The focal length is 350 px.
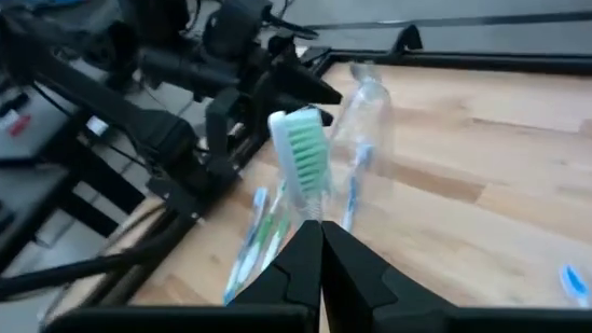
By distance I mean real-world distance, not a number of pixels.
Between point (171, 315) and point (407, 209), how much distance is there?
0.424 m

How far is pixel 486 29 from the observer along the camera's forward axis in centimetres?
197.0

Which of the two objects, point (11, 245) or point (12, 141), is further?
point (12, 141)

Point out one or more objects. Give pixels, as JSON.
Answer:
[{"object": "wrapped toothbrush", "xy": [303, 157]}]

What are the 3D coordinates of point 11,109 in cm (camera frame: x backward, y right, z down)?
(-113.2, -94.6, -19.0)

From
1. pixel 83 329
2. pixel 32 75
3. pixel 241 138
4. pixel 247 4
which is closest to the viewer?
pixel 83 329

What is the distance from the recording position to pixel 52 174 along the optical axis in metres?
0.852

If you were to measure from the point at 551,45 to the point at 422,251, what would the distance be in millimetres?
1809

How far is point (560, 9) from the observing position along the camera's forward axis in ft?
5.959

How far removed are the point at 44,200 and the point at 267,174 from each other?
1.887 ft

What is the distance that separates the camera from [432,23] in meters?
2.239

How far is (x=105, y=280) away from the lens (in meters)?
0.561

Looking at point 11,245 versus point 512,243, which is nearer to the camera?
point 512,243

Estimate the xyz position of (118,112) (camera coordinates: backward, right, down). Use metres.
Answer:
(-0.503, -0.259, -0.078)

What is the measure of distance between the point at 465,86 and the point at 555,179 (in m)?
0.198

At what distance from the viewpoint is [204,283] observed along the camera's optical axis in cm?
49.4

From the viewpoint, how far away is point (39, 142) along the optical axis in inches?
32.19

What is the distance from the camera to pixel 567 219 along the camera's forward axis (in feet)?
1.134
